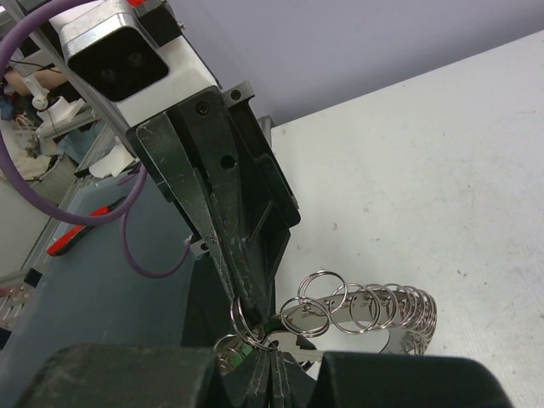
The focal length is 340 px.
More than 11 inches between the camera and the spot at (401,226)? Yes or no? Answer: yes
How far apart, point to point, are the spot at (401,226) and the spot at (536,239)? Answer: 4.8 inches
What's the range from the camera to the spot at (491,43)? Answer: 19.6 inches
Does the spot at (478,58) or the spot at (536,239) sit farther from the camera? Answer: the spot at (478,58)
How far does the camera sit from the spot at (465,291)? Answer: 12.2 inches
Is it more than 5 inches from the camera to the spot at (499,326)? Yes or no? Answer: yes
